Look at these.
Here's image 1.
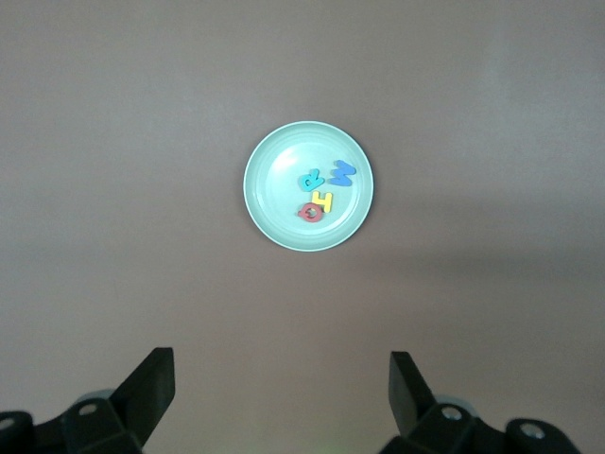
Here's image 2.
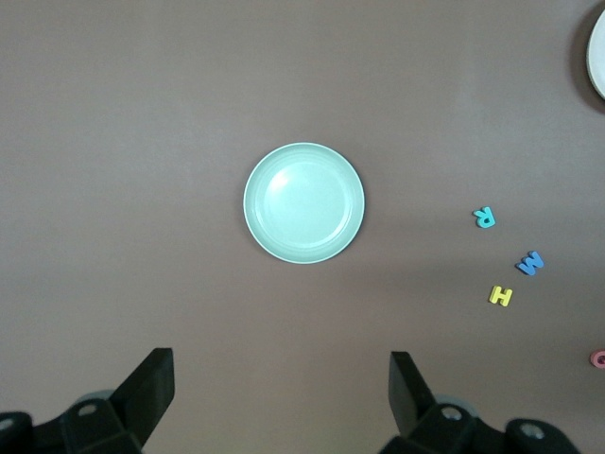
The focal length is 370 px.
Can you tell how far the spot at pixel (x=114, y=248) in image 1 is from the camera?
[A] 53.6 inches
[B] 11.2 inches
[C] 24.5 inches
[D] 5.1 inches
C
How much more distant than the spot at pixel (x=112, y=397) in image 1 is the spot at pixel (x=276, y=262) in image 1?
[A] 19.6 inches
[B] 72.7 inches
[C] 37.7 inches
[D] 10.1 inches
A
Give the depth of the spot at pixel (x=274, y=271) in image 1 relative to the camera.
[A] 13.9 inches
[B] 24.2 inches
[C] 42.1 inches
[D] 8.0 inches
B
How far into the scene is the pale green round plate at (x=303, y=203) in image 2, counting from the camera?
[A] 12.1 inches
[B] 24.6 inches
B
